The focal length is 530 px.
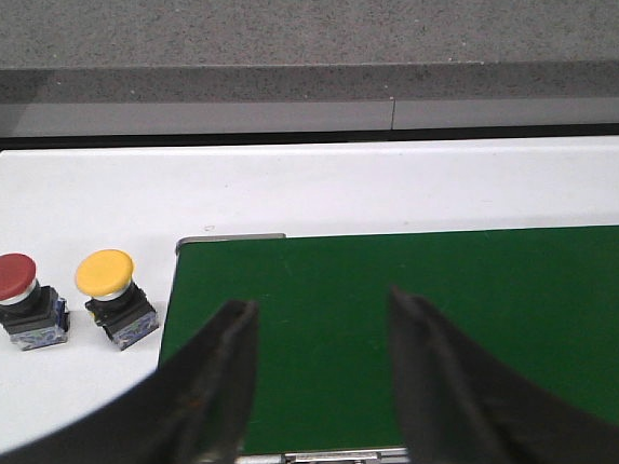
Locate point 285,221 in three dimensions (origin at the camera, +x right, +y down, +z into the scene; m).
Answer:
(-0.022, -0.010, 0.489)

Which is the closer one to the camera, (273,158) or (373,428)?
(373,428)

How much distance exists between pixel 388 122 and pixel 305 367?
0.316 metres

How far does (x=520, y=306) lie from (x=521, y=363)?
40 millimetres

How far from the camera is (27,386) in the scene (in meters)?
0.394

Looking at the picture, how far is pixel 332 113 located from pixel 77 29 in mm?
271

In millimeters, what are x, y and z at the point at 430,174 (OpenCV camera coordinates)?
(121, -58, 525)

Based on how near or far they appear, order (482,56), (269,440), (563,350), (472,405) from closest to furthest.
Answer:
(472,405) → (269,440) → (563,350) → (482,56)

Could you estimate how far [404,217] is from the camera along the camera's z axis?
0.489 m

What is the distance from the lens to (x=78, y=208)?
50.7 centimetres

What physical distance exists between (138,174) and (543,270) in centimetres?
38.4

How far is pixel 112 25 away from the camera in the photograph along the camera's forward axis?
539mm

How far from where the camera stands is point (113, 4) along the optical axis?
0.569m

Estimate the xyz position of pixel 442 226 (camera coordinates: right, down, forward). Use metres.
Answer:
(0.121, -0.005, 0.481)

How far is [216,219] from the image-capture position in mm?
493

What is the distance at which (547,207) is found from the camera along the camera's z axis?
0.492 metres

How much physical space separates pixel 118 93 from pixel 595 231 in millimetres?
436

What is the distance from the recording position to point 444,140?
557 millimetres

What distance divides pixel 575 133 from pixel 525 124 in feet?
0.184

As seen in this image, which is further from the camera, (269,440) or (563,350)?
(563,350)

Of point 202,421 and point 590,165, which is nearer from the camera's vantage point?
point 202,421

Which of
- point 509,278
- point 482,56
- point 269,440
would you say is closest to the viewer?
point 269,440

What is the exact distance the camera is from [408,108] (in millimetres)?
535
